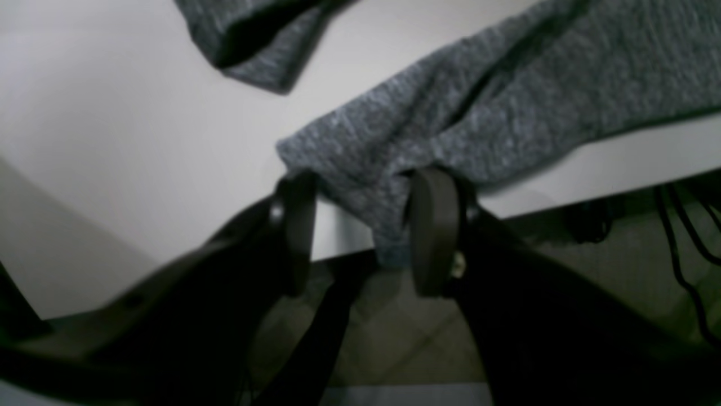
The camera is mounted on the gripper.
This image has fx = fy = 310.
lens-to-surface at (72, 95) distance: 0.146m.
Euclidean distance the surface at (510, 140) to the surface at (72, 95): 0.198m.
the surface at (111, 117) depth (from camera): 0.146m.
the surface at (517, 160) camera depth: 0.105m.
